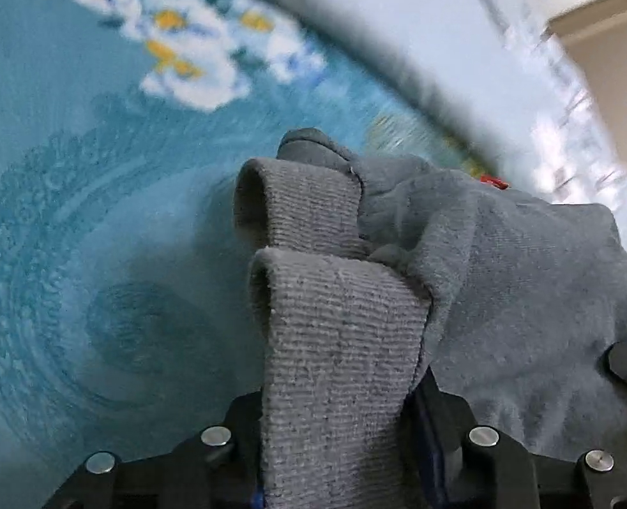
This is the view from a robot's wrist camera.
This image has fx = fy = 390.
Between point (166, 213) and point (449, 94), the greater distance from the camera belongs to point (449, 94).
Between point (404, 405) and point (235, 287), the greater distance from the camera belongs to point (235, 287).
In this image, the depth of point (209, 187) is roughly two hundred seventeen millimetres.
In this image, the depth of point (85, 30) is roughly one hundred eighty-two millimetres.
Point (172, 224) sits one hundred ninety-eight millimetres from the camera.
